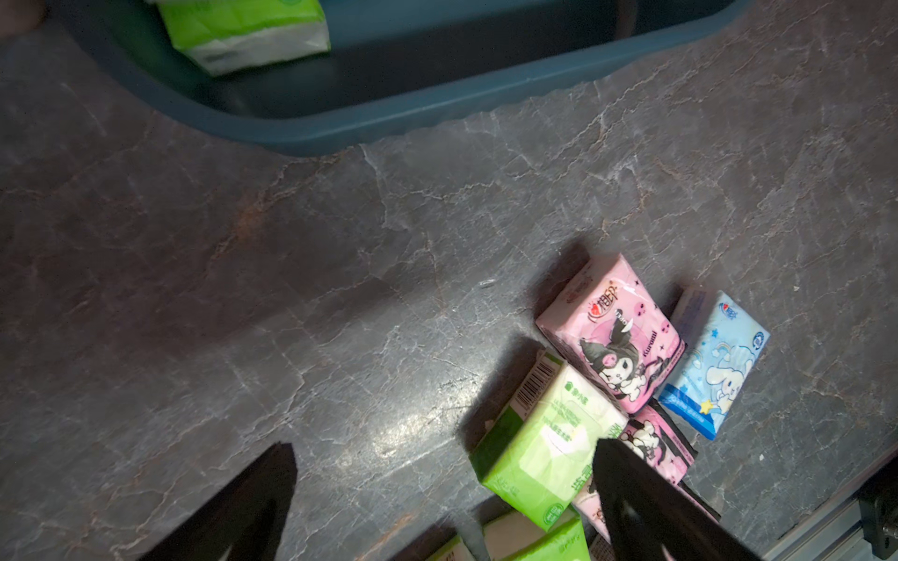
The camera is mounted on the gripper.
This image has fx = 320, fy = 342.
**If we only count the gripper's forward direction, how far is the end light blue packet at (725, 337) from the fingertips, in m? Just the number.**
0.090

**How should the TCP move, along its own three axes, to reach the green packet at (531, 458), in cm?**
4.4 to the right, 6.1 down, 4.2 forward

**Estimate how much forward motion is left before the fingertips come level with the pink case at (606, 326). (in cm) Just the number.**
7.5

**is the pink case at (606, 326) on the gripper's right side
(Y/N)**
Y

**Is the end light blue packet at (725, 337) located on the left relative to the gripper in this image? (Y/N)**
N

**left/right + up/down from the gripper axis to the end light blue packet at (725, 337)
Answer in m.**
0.167 to the right, 0.026 down

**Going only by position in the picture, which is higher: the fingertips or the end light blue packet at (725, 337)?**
the end light blue packet at (725, 337)

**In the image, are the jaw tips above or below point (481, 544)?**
above

